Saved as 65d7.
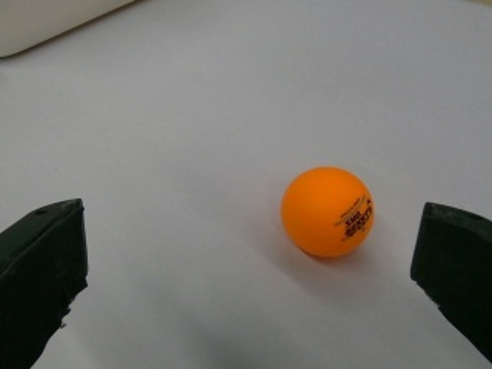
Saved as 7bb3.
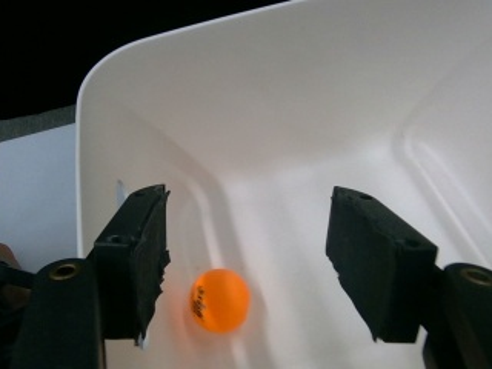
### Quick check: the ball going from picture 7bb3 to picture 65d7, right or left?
Right.

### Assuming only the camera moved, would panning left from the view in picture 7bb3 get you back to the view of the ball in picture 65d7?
Yes.

